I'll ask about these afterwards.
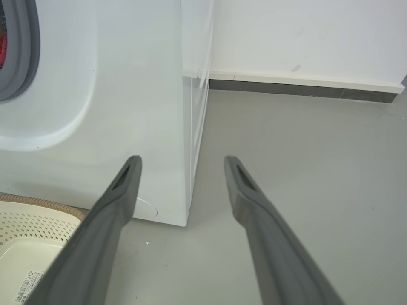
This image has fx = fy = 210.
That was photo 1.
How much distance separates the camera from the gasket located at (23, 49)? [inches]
7.5
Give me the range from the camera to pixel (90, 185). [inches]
14.2
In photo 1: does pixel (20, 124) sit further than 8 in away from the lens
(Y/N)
Y.
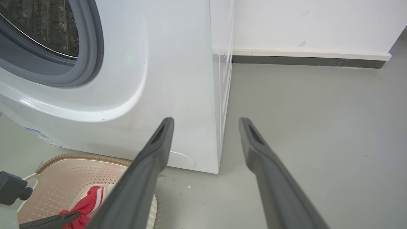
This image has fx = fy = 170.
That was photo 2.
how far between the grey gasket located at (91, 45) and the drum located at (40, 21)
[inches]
16.4
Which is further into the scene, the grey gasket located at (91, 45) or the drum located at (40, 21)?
drum
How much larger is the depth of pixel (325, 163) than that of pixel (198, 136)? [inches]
6.0
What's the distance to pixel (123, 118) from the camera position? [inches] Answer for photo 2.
12.3
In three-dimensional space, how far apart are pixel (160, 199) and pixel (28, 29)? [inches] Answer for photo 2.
21.5
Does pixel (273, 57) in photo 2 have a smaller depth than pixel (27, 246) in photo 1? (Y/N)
N.
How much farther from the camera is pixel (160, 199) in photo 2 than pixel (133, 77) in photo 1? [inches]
10.7
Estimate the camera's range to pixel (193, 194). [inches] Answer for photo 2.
18.0
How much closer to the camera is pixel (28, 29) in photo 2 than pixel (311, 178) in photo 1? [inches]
8.4
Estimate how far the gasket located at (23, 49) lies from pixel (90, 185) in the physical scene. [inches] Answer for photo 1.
9.4
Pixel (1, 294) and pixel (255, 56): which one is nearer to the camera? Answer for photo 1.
pixel (1, 294)
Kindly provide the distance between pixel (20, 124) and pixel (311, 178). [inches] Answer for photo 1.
25.5
